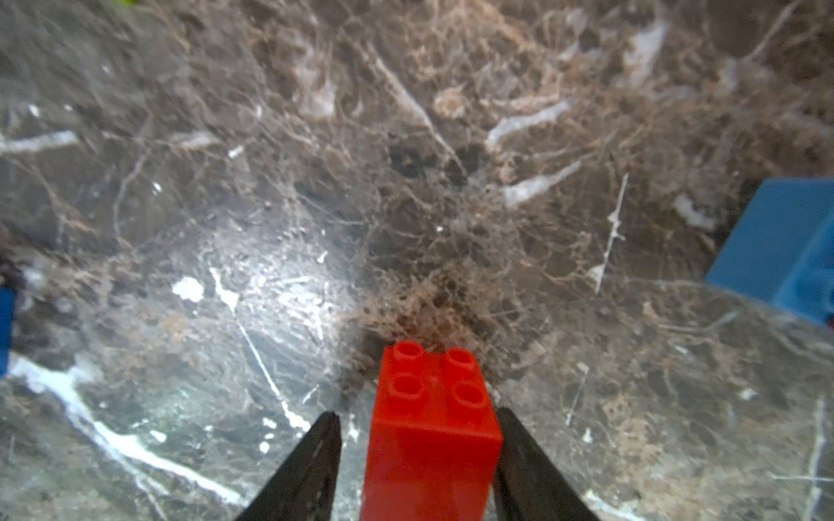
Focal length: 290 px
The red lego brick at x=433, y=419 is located 2.6 cm from the end effector's fingertips.
